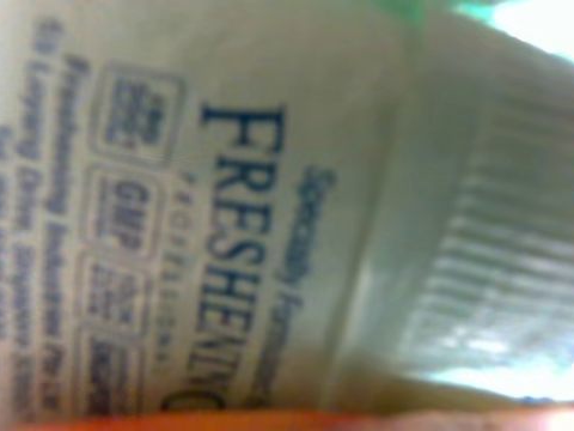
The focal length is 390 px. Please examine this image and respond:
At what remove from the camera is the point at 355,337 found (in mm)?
63

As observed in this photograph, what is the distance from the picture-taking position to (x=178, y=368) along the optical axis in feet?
0.20

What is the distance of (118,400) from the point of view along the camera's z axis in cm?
6.1

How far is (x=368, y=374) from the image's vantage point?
66 mm

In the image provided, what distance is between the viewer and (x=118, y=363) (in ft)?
0.20

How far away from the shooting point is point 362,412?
0.227 feet

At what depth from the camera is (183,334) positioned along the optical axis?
60 mm
